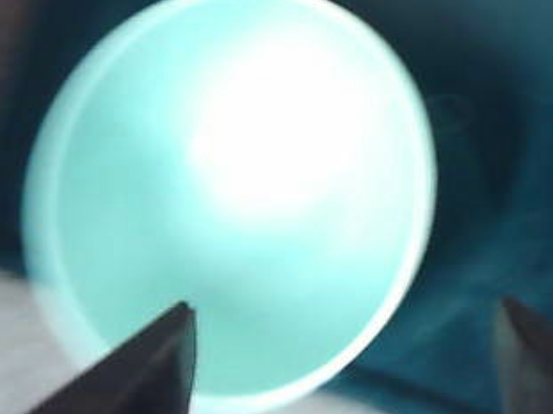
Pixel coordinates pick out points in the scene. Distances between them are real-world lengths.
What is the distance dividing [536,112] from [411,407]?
0.336ft

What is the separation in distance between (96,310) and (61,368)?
7.1cm

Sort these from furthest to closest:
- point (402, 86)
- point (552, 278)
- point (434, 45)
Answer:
1. point (434, 45)
2. point (552, 278)
3. point (402, 86)

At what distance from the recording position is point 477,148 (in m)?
0.26

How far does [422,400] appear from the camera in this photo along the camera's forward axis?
0.26 m

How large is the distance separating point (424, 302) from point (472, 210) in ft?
0.11

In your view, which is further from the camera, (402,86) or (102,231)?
(102,231)

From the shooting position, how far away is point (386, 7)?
10.81 inches

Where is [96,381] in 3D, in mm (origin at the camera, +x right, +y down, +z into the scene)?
(-21, 20, 100)

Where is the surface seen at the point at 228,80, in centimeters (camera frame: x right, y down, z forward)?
(-1.7, -4.3, 27.5)

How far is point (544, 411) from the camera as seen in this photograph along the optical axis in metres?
0.10

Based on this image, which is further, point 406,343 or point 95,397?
point 406,343

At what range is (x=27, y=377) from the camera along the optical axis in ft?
1.03

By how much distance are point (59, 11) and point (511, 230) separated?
0.639 feet

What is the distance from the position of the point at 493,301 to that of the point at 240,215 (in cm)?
9.1

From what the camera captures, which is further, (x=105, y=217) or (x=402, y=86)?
(x=105, y=217)

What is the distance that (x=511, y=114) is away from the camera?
25.6cm

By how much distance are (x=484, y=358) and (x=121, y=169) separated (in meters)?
0.13

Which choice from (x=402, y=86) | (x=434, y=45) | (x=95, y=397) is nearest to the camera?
(x=95, y=397)

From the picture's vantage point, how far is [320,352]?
0.22 metres

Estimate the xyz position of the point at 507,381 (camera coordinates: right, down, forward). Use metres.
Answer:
(0.032, 0.024, 0.112)

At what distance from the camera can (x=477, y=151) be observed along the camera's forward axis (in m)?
0.26

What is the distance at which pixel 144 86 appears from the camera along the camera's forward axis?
0.867 ft
